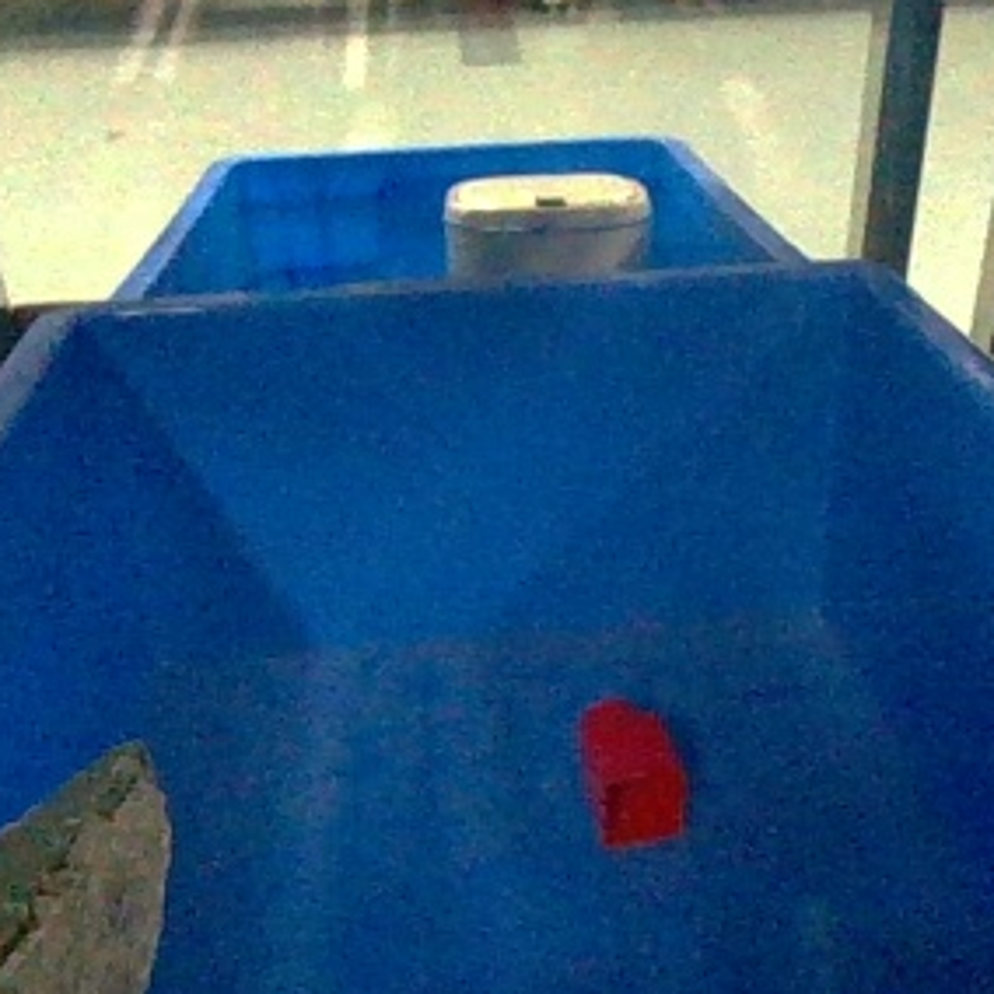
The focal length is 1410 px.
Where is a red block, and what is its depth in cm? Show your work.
Pixel: (635, 775)
Endpoints: (624, 702), (647, 844)
Size in the image = √((647 − 624)² + (844 − 702)²) = 144 px
Actual size ≈ 5.6 cm
Depth = focal length × actual size ÷ size in the image = 1410 × 5.6 ÷ 144 = 54.8 cm
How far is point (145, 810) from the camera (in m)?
0.093
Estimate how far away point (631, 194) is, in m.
0.910
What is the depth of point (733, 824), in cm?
54.4
